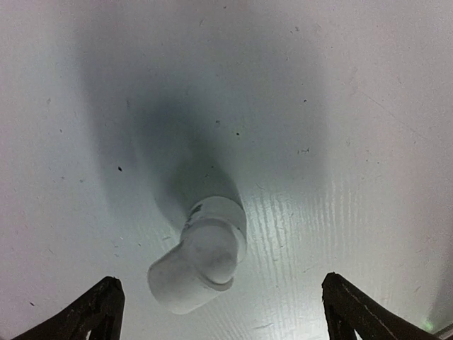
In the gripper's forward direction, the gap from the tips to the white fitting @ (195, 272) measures 1 cm.
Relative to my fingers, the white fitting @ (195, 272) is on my left.
